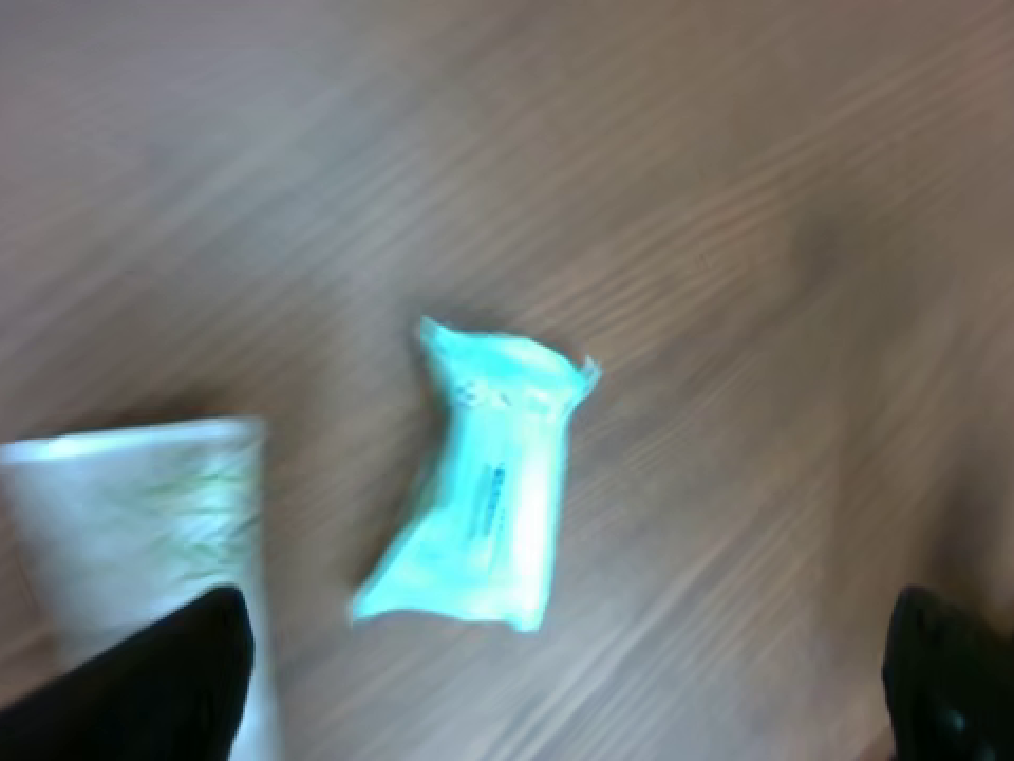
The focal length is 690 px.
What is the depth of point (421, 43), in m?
0.29
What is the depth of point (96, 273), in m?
0.26
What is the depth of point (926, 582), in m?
0.43
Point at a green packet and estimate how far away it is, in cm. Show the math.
Location: (463, 569)
Opposite edges: (446, 615), (509, 337)
Apparent size = sqrt((509 - 446)**2 + (615 - 337)**2) = 285 px
True size ~ 12.5 cm
Distance = focal length * true size / apparent size = 690 * 12.5 / 285 = 30.3 cm
